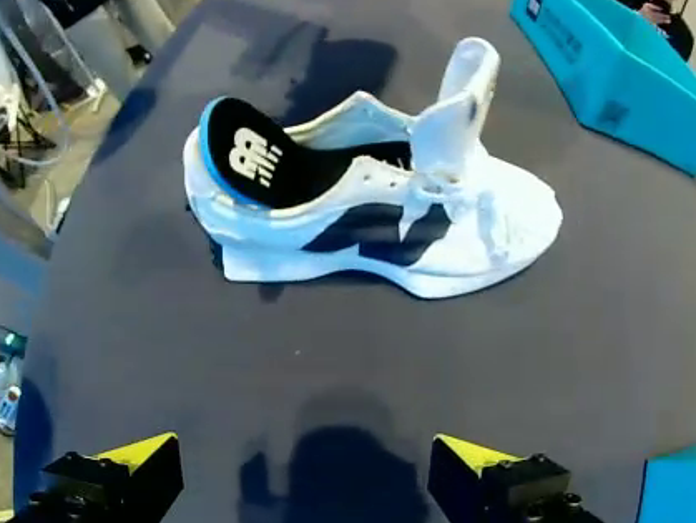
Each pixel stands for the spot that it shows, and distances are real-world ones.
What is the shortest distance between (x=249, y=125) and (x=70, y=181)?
1.84 metres

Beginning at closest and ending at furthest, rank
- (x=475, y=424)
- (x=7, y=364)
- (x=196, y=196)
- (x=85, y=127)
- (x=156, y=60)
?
(x=196, y=196) → (x=475, y=424) → (x=156, y=60) → (x=7, y=364) → (x=85, y=127)

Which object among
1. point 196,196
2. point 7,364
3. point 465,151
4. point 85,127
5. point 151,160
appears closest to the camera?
point 465,151

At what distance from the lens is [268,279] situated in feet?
0.89

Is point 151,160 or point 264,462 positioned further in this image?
point 151,160

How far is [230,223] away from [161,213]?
14.7cm

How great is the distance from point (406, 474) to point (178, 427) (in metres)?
0.18

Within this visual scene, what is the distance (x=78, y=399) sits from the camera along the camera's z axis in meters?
0.23

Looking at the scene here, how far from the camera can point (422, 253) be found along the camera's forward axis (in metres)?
0.24

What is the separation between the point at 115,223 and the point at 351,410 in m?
0.30

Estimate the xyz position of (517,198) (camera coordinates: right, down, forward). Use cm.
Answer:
(12.6, -5.0, 23.7)

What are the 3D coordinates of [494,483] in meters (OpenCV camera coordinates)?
(0.037, 0.050, 0.065)

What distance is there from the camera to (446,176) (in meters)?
0.19

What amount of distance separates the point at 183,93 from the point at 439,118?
1.305ft

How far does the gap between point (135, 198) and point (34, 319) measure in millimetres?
180

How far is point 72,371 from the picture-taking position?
0.788 ft

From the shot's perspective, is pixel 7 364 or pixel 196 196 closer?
pixel 196 196

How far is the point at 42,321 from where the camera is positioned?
0.857 feet

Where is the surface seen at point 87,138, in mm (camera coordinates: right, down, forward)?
(-1451, -785, 1518)

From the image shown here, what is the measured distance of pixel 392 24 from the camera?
0.47 m

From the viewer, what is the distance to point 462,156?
0.589ft

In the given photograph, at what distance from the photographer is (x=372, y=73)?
39.8 centimetres
